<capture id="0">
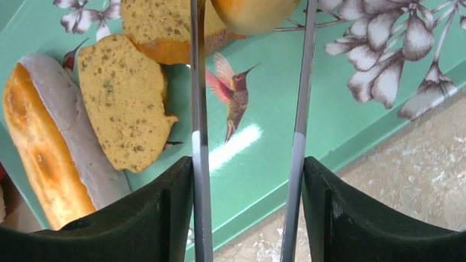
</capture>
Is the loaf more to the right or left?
left
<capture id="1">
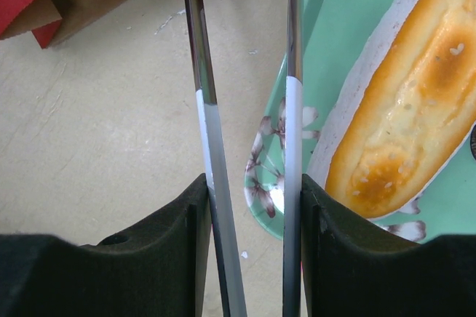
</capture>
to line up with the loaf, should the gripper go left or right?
right
